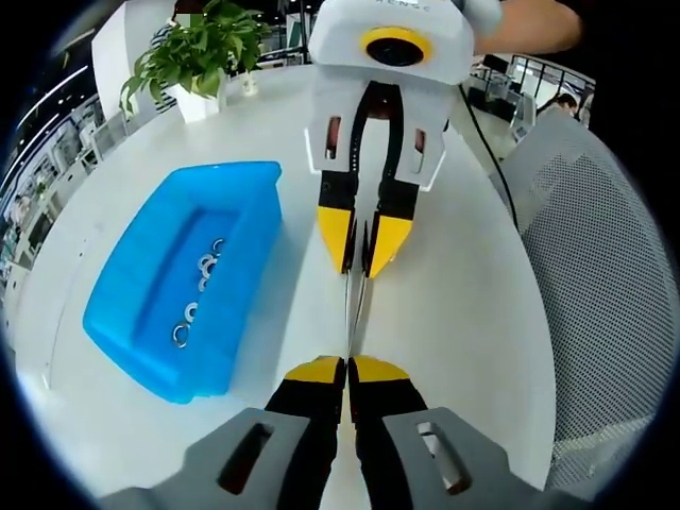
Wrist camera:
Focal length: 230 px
- Tell me the distance from the viewpoint to the spot at pixel (230,85). Reply in plain English.
- Close to 75.7 centimeters.
- Tell me the distance from the viewpoint to the spot at pixel (509,235). Reply in plain English.
- Close to 18.9 centimeters.
- Tell me the distance from the viewpoint to the spot at pixel (321,88). Reply in plain English.
- Close to 10.1 centimeters.
- Tell me the distance from the viewpoint to the spot at pixel (395,73). Reply in plain English.
- Close to 8.7 centimeters.
- Tell me the distance from the viewpoint to the spot at pixel (406,249). Reply in plain English.
- Close to 17.3 centimeters.
- Tell me the distance from the viewpoint to the spot at pixel (207,334). Reply in plain English.
- Close to 8.5 centimeters.
- what is distance of the spot at pixel (526,222) to the camera
Reply in plain English.
- Its depth is about 21.0 centimeters.
- Report the point-to-point distance between the spot at pixel (509,235) and the spot at pixel (207,334). Reply in plain English.
- ~26.5 centimeters
